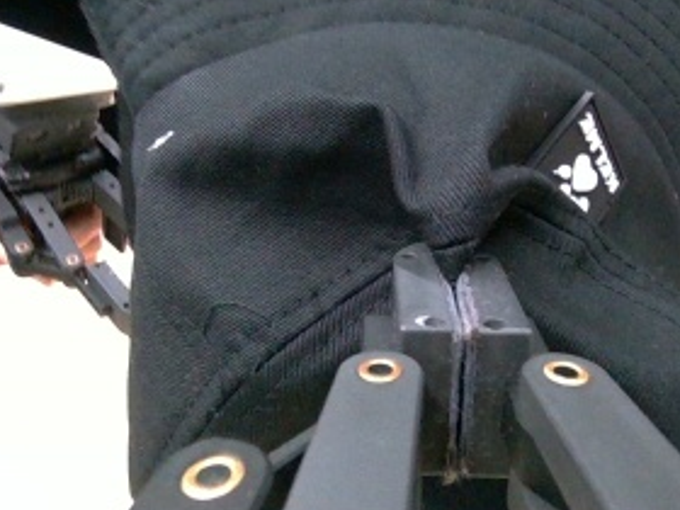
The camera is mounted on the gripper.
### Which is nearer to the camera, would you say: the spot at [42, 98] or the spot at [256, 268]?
The spot at [256, 268].

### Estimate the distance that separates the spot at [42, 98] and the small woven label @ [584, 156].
Approx. 26.2 cm.

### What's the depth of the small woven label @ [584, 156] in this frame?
Approx. 12.7 cm.

